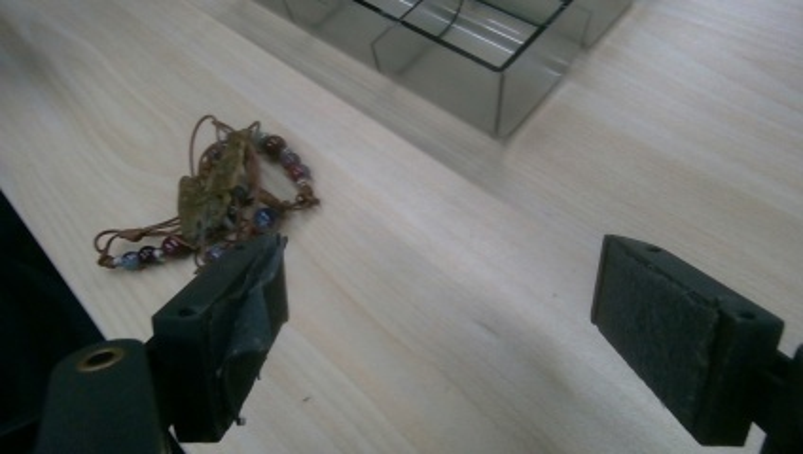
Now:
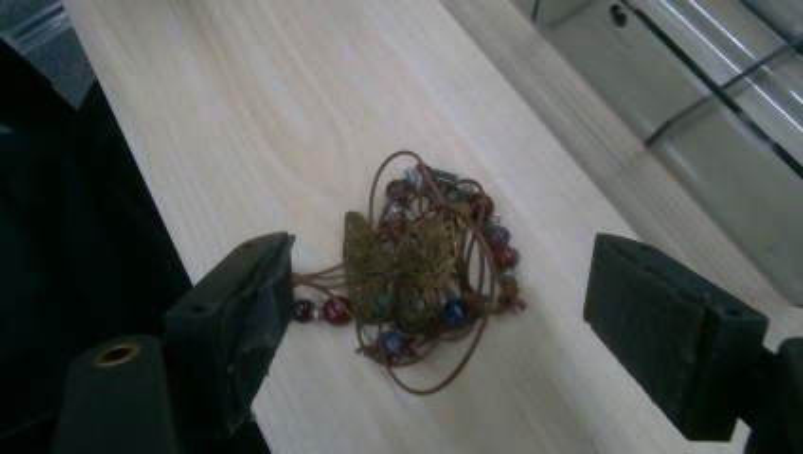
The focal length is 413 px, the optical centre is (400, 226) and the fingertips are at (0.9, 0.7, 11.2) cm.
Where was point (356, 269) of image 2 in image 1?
[184, 210]
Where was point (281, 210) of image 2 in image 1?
[130, 197]
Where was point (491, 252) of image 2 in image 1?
[287, 171]
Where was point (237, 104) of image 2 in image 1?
[91, 136]
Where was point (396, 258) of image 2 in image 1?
[208, 188]
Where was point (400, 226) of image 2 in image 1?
[210, 167]
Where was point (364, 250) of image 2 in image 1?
[188, 194]
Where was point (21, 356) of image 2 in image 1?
out of view
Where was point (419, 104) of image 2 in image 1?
[229, 98]
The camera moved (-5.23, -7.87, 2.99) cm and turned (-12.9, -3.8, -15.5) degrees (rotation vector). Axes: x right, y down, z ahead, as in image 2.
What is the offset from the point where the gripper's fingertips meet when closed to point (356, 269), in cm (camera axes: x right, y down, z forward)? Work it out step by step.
Same point in image 1: (184, 210)
Lens distortion: small
Corrected for the turn = (184, 210) rotated by (12.9, 3.8, 15.5) degrees = (233, 62)
Parallax in y = 62 - 269 = -207 px
Pixels from centre = 62 - 226 = -164 px
Depth = (focal length × move down - pixels from centre × move ahead) / parallax = (413 × (-7.87) - (-164) × 2.99) / (-207) = (-3250.31 - (-490.36)) / (-207) = -2759.95 / (-207) = 13.3 cm
Right of the camera = (x - centre x) × depth / focal length = (356 - 400) × 13.3 / 413 = -1.4 cm
Down from the camera = (y - centre y) × depth / focal length = (269 - 226) × 13.3 / 413 = 1.4 cm
Offset = (right, down, depth) - fingertips = (-1.4, 1.4, 13.3) - (0.9, 0.7, 11.2) = (-2.3, 0.7, 2.1) cm
Between the fingers? no
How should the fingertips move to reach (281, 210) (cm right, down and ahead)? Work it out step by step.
Same point in image 1: (130, 197)
Lens distortion: small
Corrected for the turn = (130, 197) rotated by (12.9, 3.8, 15.5) degrees = (183, 34)
Parallax in y = 34 - 210 = -176 px
Pixels from centre = 34 - 226 = -192 px
Depth = (focal length × move down - pixels from centre × move ahead) / parallax = (413 × (-7.87) - (-192) × 2.99) / (-176) = (-3250.31 - (-574.08)) / (-176) = -2676.23 / (-176) = 15.2 cm
Right of the camera = (x - centre x) × depth / focal length = (281 - 400) × 15.2 / 413 = -4.4 cm
Down from the camera = (y - centre y) × depth / focal length = (210 - 226) × 15.2 / 413 = -0.6 cm
Offset = (right, down, depth) - fingertips = (-4.4, -0.6, 15.2) - (0.9, 0.7, 11.2) = (-5.3, -1.3, 4.0) cm
Between the fingers? no
